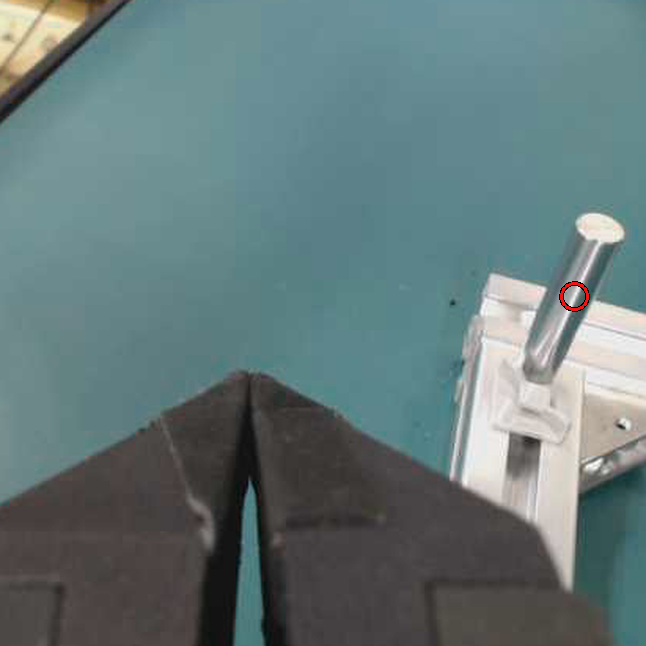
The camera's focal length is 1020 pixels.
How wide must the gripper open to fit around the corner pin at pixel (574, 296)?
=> ~0.4 in
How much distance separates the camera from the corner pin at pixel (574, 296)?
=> ~10.1 in
